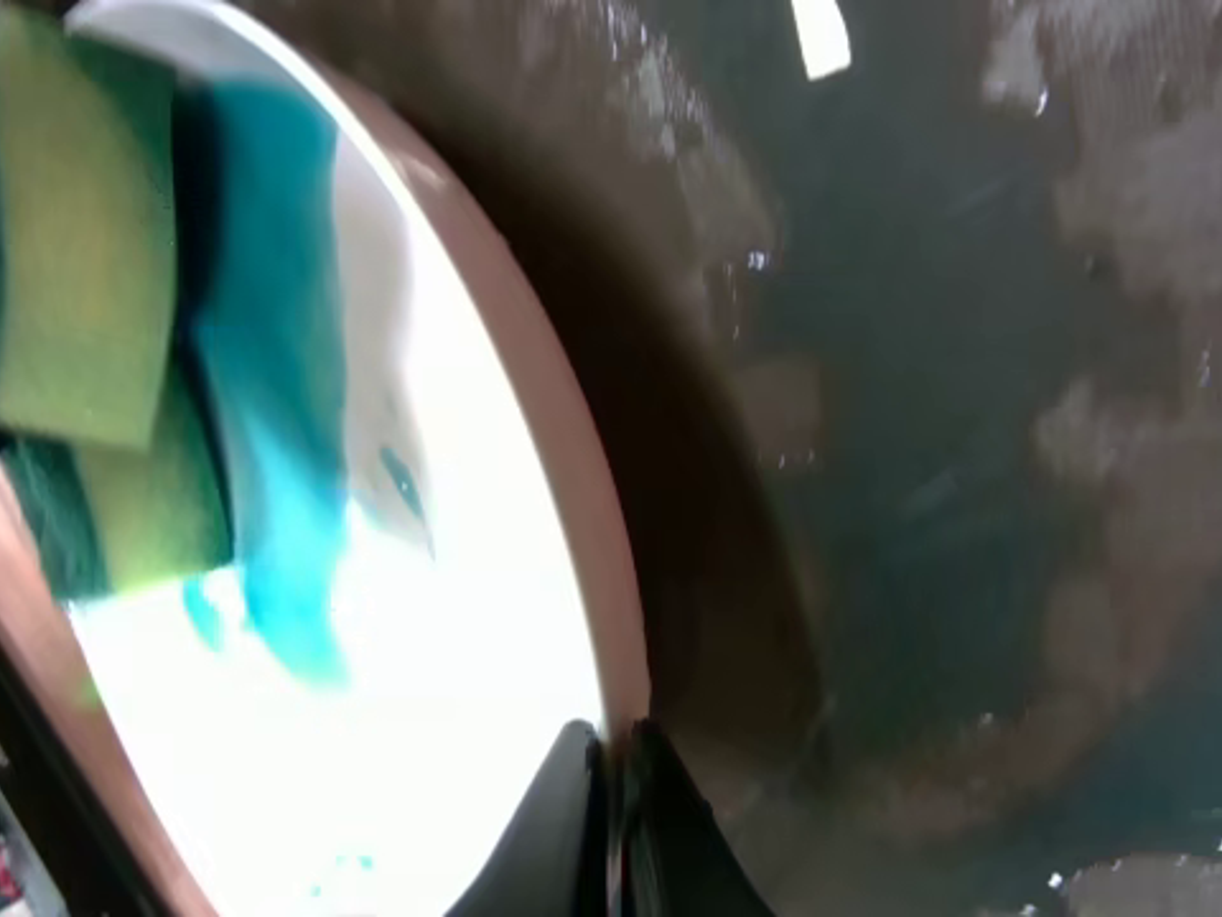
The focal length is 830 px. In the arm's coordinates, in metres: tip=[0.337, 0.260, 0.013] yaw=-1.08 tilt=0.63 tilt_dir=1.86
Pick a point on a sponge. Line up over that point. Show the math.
Sponge: pixel (62, 281)
Where the gripper would land: (712, 668)
Offset right in the picture ≈ -0.104 m
Offset up in the picture ≈ 0.048 m
Picture right, in the arm's axes = (cos(yaw), sin(yaw)) = (cos(-1.08), sin(-1.08)) = (0.471, -0.882)
Picture up, in the arm's axes = (-sin(yaw), cos(yaw)) = (0.882, 0.471)
Move = offset right · picture right + offset up · picture up = -0.104 · (0.471, -0.882) + 0.048 · (0.882, 0.471) = (-0.007, 0.114) m
Goal = tip + move = (0.337, 0.260) + (-0.007, 0.114) = (0.330, 0.374) m
Length of the move = √((-0.007)² + 0.114²) = 0.114 m
Already lined up (within 0.02 m)? 0.114 ≥ 0.02, so no
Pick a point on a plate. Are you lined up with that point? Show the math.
Plate: pixel (444, 666)
Where the gripper would land: (712, 668)
Offset right in the picture ≈ -0.050 m
Offset up in the picture ≈ -0.017 m
Picture right, in the arm's axes = (cos(yaw), sin(yaw)) = (cos(-1.08), sin(-1.08)) = (0.471, -0.882)
Picture up, in the arm's axes = (-sin(yaw), cos(yaw)) = (0.882, 0.471)
Move = offset right · picture right + offset up · picture up = -0.050 · (0.471, -0.882) + (-0.017) · (0.882, 0.471) = (-0.039, 0.036) m
Goal = tip + move = (0.337, 0.260) + (-0.039, 0.036) = (0.298, 0.296) m
Length of the move = √((-0.039)² + 0.036²) = 0.053 m
Lined up (within 0.02 m)? 0.053 ≥ 0.02, so no
